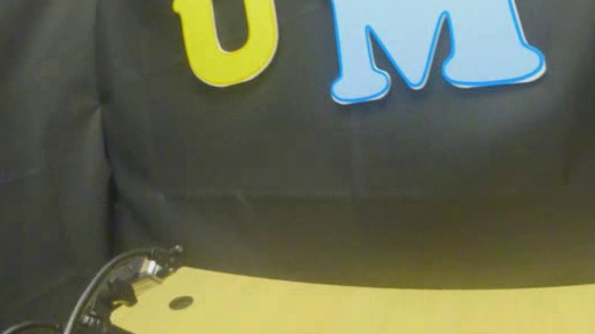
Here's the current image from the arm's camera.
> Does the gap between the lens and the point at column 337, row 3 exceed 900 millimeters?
no
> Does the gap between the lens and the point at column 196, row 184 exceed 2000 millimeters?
no
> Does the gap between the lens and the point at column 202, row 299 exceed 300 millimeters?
yes
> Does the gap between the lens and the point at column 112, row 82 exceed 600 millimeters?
yes
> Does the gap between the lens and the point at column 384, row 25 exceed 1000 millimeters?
no
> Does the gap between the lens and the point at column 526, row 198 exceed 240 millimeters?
yes
